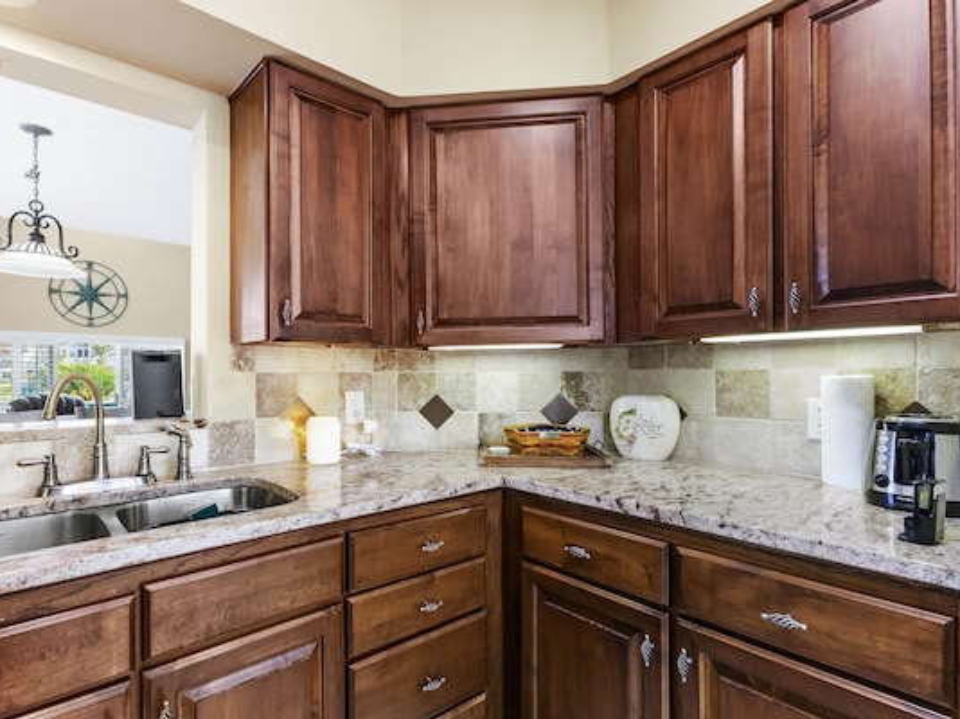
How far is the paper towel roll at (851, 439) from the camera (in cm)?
139.1
